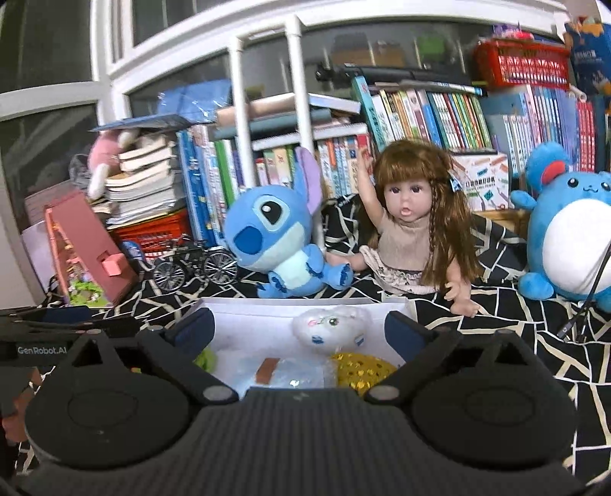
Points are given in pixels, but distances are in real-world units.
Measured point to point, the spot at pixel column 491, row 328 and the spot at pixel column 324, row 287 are 25.6 cm apart.
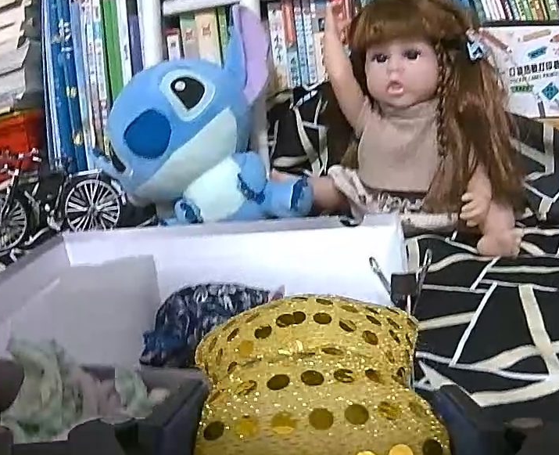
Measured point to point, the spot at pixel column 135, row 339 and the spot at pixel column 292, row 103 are 34.4 cm apart.
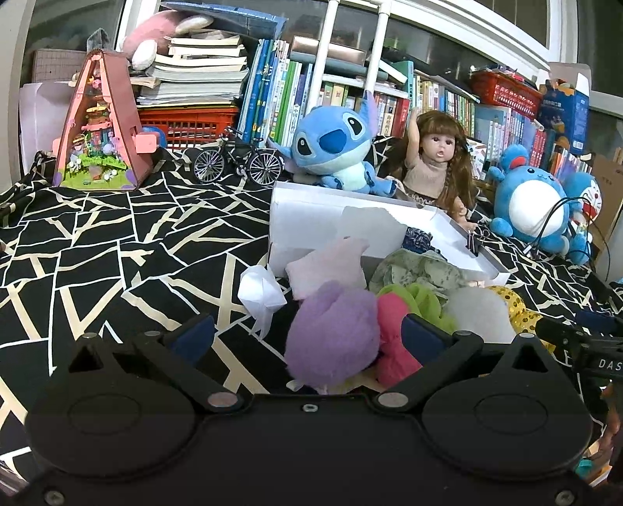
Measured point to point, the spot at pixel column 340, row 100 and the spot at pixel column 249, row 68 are 20.6 cm apart.
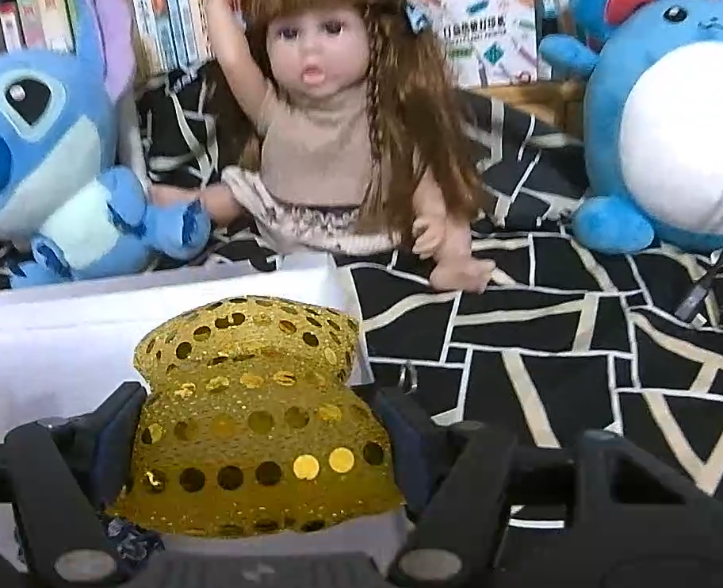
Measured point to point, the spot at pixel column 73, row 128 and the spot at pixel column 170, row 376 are 26.4 cm apart.
